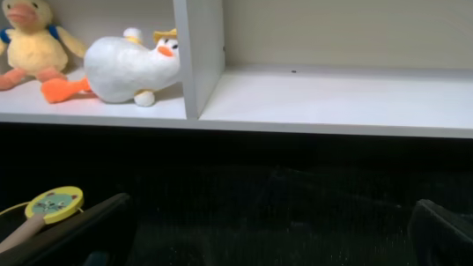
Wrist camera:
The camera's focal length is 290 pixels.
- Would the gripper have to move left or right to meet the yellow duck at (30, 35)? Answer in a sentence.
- Relative to my fingers, the yellow duck at (30, 35) is on my left.
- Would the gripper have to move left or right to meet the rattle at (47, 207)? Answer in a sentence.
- Relative to my fingers, the rattle at (47, 207) is on my left.
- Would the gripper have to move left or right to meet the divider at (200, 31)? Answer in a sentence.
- Relative to my fingers, the divider at (200, 31) is on my left.
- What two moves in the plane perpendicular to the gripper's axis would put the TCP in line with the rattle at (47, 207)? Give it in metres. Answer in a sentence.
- The alignment correction needed for the rattle at (47, 207) in the tool frame is 0.230 metres to the left and 0.146 metres down.
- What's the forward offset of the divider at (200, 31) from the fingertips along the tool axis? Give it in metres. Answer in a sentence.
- The remaining forward travel before the fingers are even with the divider at (200, 31) is 0.242 metres.
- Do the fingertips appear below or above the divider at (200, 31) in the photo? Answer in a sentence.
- The fingertips appear below the divider at (200, 31) in the photo.
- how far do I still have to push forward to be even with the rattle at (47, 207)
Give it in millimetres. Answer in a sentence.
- The forward distance from the fingertips along the gripper's pointing direction to the rattle at (47, 207) is 130 millimetres.
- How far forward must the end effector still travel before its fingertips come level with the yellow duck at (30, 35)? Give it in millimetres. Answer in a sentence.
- Depth-wise, along the approach, the yellow duck at (30, 35) lies in front of the fingers by 297 millimetres.
